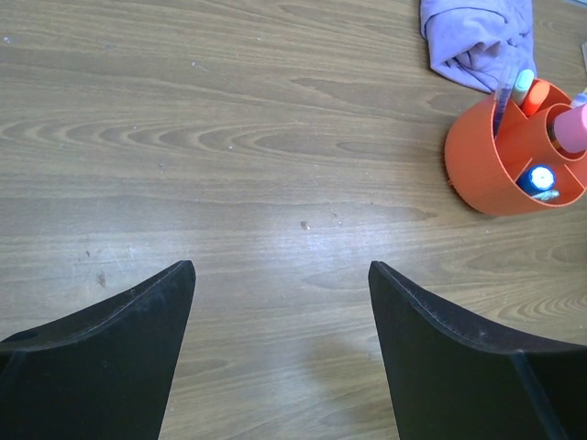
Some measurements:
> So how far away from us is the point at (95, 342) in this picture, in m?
0.079 m
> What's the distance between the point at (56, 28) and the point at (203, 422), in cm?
37.8 cm
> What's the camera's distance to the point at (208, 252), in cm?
33.7 cm
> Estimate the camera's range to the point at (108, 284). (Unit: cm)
30.3 cm
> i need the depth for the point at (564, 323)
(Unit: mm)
485 mm
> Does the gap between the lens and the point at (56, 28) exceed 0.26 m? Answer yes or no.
yes
